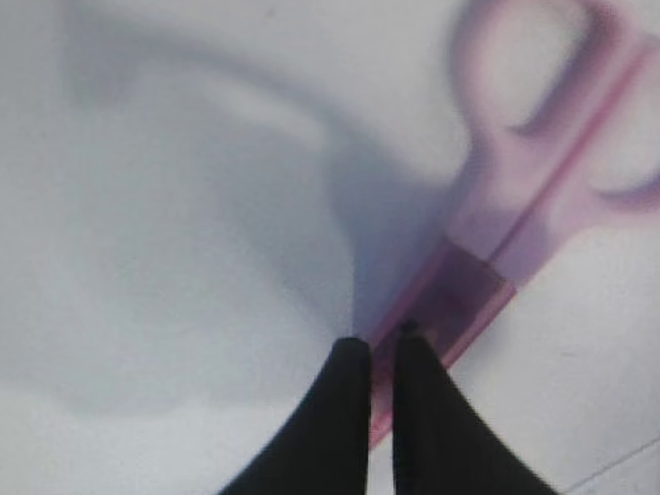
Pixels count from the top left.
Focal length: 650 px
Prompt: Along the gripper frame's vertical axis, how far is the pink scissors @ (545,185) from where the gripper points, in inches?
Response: up 1.3

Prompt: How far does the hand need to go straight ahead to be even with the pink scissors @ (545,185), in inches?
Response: 0.8

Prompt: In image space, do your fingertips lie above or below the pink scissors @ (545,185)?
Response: below

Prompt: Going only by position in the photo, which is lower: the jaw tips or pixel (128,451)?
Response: pixel (128,451)

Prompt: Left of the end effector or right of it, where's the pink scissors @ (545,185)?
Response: right

